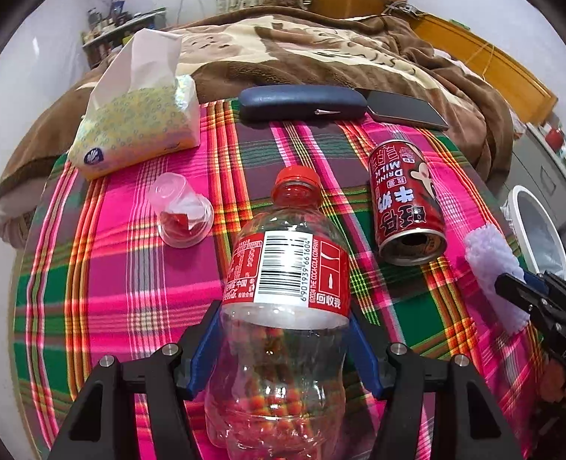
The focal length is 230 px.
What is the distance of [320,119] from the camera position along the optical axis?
0.231m

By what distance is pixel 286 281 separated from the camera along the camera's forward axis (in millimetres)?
87

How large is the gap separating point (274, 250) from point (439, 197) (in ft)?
0.622

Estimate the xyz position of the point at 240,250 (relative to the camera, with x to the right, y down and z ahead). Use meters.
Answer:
(-0.020, 0.009, 0.106)

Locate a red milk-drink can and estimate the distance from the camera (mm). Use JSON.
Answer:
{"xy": [408, 206], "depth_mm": 122}

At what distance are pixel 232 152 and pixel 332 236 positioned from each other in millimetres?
137

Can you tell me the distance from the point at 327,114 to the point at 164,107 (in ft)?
0.541

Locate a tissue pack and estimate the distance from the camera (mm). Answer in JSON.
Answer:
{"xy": [139, 132], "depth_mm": 162}

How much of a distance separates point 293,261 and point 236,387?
56mm

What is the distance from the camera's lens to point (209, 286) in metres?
0.136

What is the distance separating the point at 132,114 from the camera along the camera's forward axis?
158mm

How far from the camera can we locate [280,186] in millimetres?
138

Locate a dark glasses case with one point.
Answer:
[303, 102]

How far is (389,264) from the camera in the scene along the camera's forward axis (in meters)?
0.151

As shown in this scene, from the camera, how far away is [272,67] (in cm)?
34.8

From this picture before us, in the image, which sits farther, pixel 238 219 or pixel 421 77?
pixel 421 77

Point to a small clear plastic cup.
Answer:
(180, 210)

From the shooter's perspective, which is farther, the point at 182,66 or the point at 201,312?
the point at 182,66

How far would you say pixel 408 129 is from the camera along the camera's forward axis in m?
0.248

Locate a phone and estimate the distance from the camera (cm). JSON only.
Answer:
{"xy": [404, 113], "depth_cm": 25.8}

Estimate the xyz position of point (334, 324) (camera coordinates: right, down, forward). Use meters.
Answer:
(0.021, 0.038, 0.086)

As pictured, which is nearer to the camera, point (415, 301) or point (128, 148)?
point (415, 301)

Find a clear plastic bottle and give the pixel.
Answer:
[288, 266]
